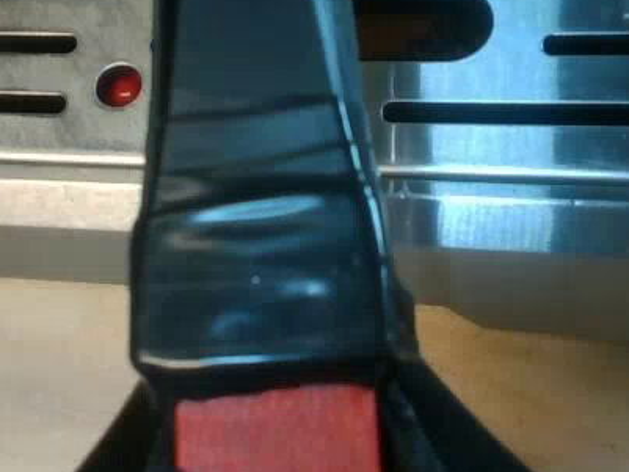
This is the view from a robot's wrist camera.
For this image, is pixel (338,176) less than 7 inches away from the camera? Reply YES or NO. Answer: YES
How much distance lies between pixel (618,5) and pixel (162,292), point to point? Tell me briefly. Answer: The straight-line distance between pixel (618,5) and pixel (162,292) is 5.8 inches.
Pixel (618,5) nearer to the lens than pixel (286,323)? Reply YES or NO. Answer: NO
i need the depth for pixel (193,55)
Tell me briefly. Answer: The picture puts pixel (193,55) at a depth of 3.8 inches.
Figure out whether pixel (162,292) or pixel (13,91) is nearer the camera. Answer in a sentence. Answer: For pixel (13,91) versus pixel (162,292), closer to the camera is pixel (162,292).
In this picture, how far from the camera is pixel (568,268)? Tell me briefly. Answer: From the lens, pixel (568,268) is about 7.9 inches away.
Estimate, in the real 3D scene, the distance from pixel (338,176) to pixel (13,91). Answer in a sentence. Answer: The real-world distance between pixel (338,176) and pixel (13,91) is approximately 5.9 inches.
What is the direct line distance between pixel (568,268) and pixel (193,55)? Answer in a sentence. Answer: The segment joining pixel (568,268) and pixel (193,55) has a length of 4.9 inches.
